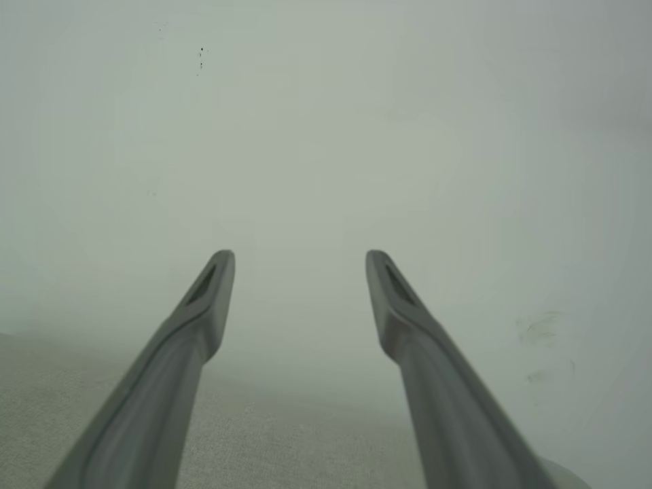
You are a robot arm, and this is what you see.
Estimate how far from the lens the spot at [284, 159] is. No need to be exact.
59 centimeters
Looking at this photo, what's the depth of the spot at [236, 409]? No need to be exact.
44 centimeters
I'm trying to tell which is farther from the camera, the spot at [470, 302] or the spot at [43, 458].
The spot at [470, 302]
